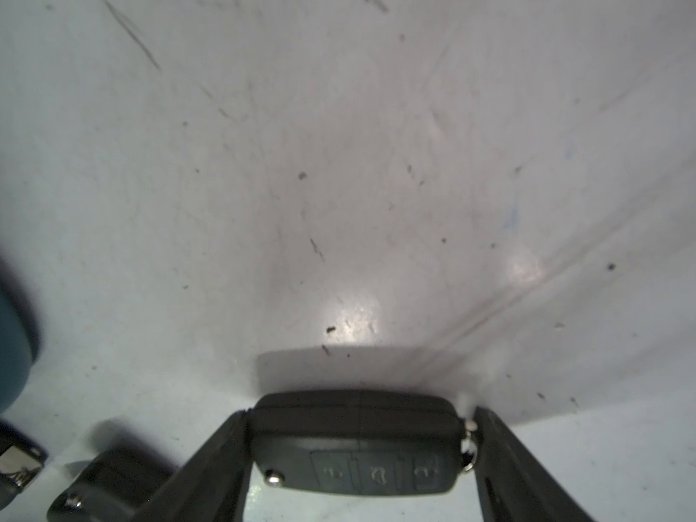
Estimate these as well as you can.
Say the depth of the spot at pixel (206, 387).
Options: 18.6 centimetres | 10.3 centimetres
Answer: 10.3 centimetres
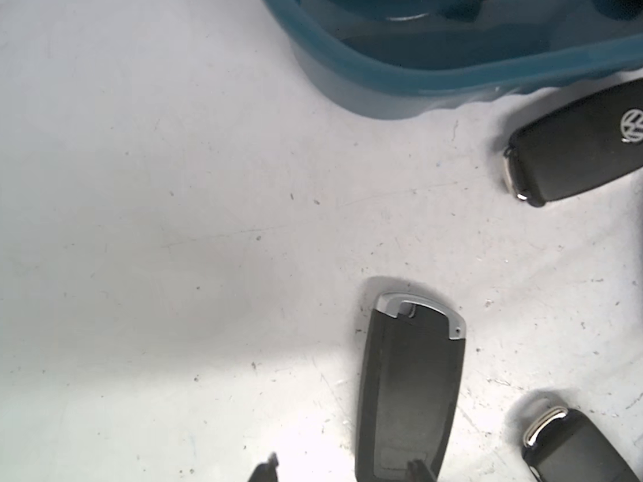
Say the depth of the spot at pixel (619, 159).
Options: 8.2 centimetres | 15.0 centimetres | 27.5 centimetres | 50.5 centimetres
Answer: 15.0 centimetres
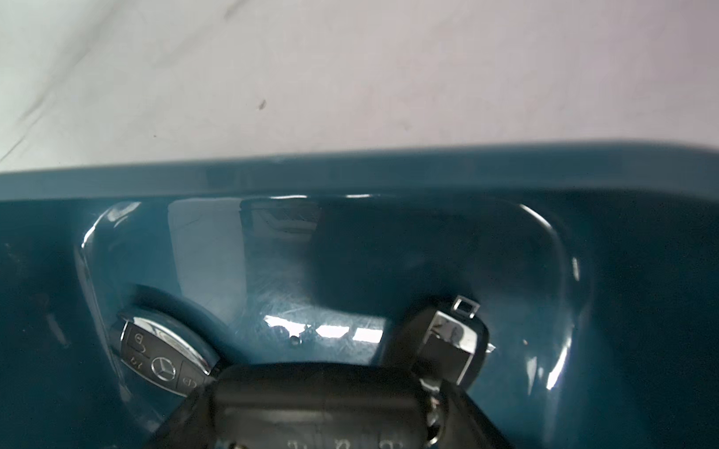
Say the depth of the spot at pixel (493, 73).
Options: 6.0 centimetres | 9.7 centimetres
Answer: 9.7 centimetres
